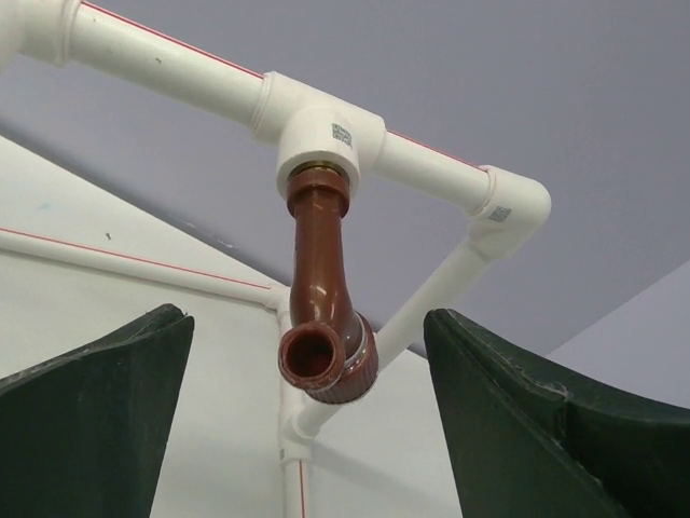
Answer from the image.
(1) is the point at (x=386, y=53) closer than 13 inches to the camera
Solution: No.
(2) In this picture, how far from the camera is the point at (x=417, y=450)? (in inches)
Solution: 23.9 inches.
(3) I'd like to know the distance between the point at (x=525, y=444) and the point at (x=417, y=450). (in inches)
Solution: 22.5 inches.
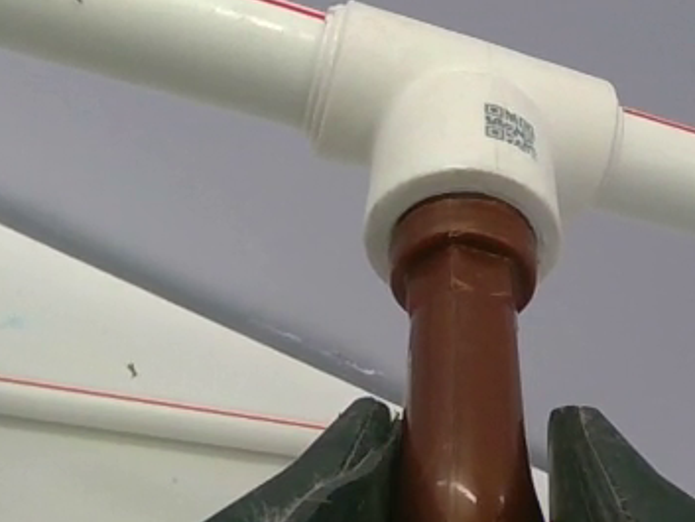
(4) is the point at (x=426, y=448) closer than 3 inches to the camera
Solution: No.
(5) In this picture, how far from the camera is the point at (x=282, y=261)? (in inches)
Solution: 23.8 inches.
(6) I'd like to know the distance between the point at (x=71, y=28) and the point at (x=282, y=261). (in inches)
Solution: 17.2 inches.
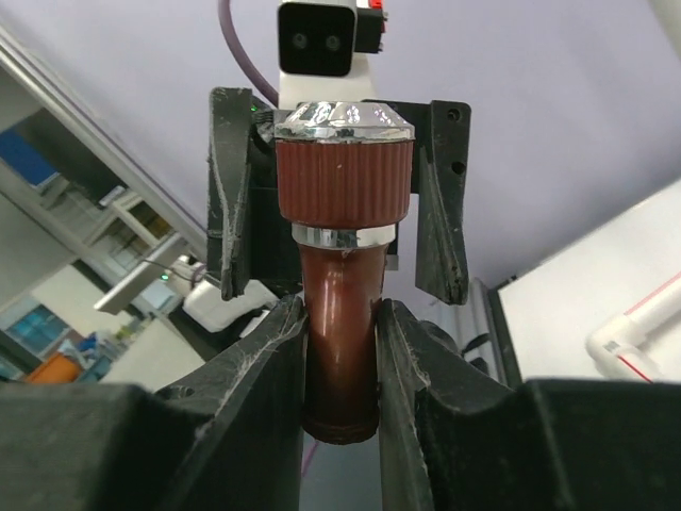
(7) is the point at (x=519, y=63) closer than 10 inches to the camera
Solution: No.
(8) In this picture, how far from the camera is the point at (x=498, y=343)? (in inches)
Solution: 23.0 inches.
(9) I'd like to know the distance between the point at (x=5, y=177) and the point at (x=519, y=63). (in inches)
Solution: 118.4 inches.
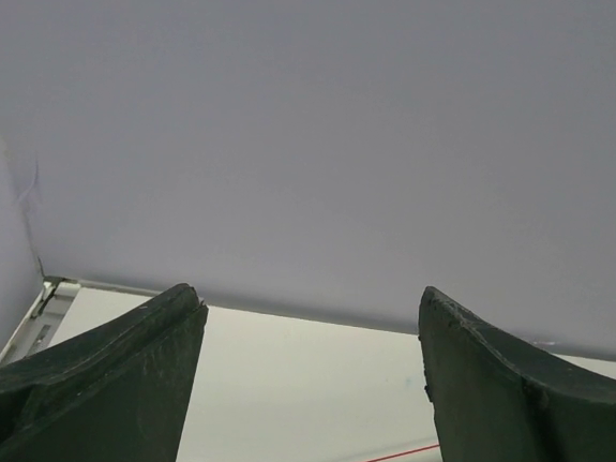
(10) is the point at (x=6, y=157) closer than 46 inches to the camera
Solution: Yes.
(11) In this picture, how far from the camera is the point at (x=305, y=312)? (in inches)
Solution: 25.3 inches.
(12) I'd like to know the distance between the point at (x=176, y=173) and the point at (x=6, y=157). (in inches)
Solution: 7.1 inches.
